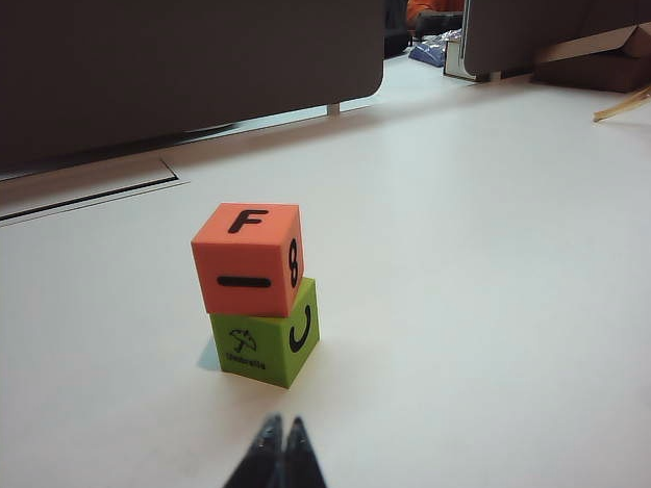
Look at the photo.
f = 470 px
[request] How far does the camera sit from the point at <151, 157>? A rough figure will do. Answer in a sentence.
[reply] The depth is 70 centimeters.
[request] distance from camera to the point at <310, 158>? A rough figure will do. Tell me briefly.
[reply] Estimated at 66 centimeters.
[request] Give me the range from the camera to the point at <564, 137>. A rough figure will do. Tell me briefly.
[reply] Around 68 centimeters.
